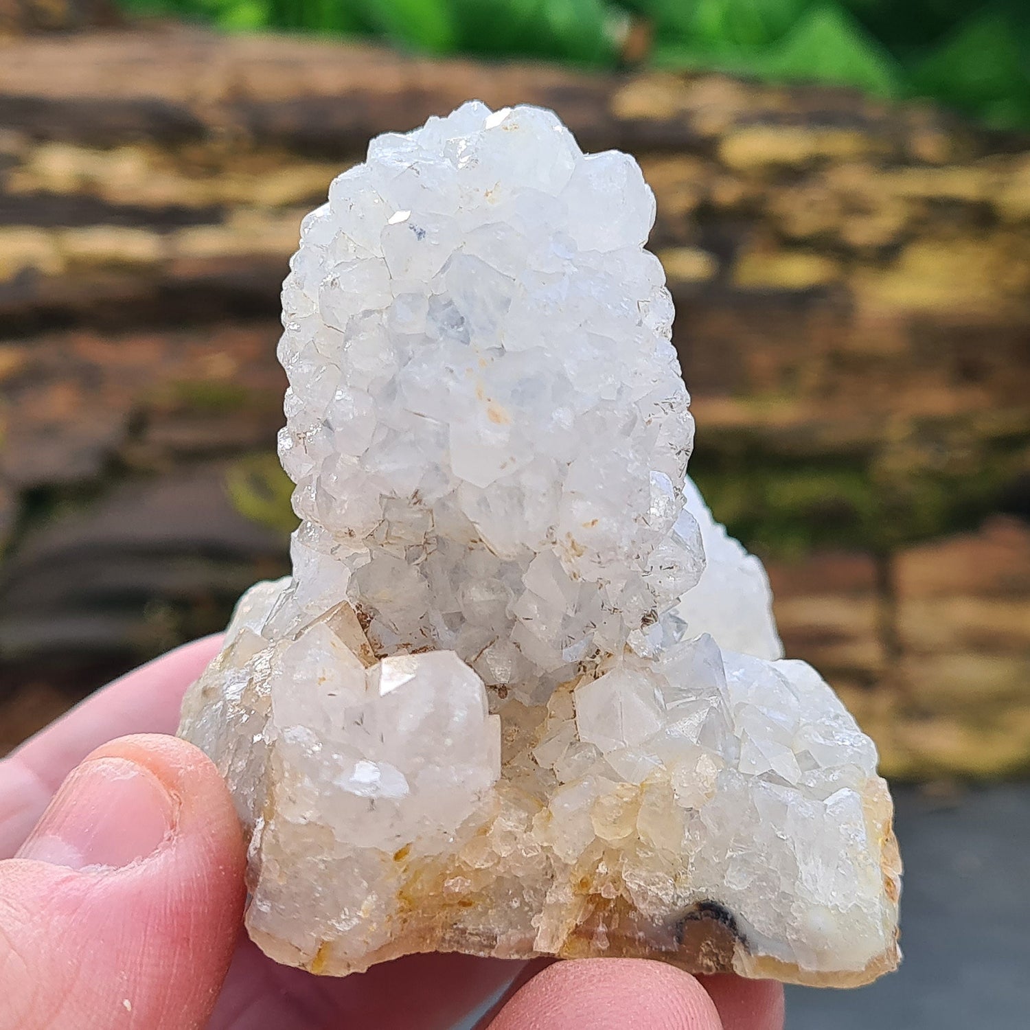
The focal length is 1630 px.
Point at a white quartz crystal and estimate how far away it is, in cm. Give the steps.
Position in the image: (521, 609)
Edge pixels: (391, 139), (614, 949)
Apparent size = sqrt((614 - 391)^2 + (949 - 139)^2) = 840 px
Physical size: about 6.7 cm
Distance = focal length * physical size / apparent size = 1630 * 6.7 / 840 = 13.0 cm
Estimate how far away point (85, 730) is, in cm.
16.8
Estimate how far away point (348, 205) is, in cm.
13.0
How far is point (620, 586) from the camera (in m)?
0.129
